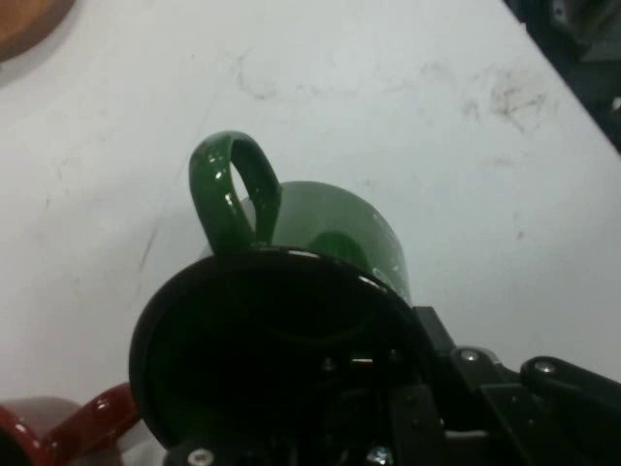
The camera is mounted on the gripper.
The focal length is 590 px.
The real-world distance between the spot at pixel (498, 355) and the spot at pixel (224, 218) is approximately 20.9 cm.
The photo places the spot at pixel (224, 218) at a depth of 13.9 cm.
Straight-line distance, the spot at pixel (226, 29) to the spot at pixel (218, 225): 23.1 cm.
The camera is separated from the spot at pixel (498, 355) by 30.0 cm.
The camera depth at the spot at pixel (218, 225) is 13.9 cm.
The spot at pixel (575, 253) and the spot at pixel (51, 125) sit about 29.2 cm from each other.
